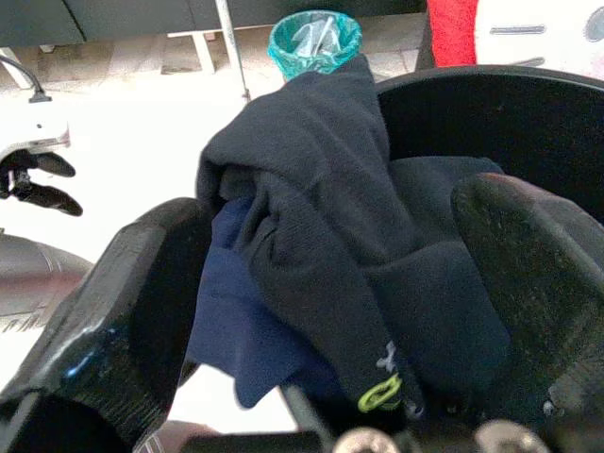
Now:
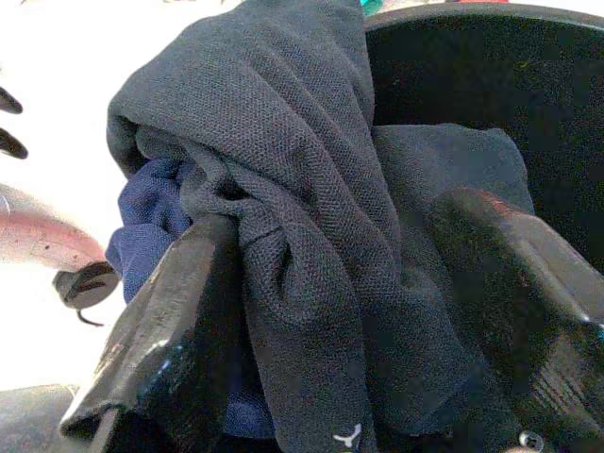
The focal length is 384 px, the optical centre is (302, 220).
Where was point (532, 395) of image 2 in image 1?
on the gripper
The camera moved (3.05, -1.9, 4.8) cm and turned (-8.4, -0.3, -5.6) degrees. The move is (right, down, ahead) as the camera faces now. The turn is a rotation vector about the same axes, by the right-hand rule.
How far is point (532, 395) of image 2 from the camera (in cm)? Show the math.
Same point in image 1: it moves with the camera, so can't triangulate
Depth ≈ 6.4 cm
